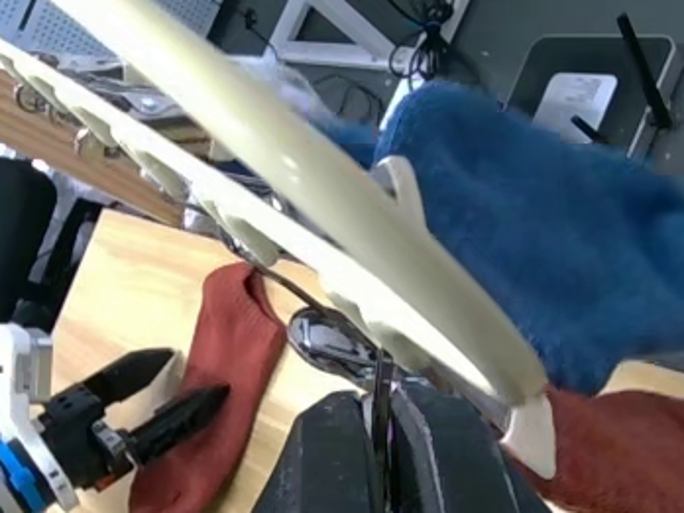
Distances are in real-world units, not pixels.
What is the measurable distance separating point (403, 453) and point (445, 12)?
4.282 feet

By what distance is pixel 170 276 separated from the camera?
23.83 inches

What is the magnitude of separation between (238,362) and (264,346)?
24 millimetres

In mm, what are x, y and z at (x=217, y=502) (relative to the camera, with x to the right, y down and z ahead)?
(-81, 160, 483)

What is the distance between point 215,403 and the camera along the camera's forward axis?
501mm

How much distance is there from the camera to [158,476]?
502mm

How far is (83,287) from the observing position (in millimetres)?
690

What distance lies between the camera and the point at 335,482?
7.1 centimetres

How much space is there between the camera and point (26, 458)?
1.436 feet

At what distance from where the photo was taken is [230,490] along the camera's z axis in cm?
47.8

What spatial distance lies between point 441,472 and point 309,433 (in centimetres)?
1.4

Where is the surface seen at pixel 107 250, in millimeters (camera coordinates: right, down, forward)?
(-212, -5, 687)

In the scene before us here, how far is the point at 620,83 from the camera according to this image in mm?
1083

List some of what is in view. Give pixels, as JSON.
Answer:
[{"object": "silver clip", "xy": [372, 376]}]
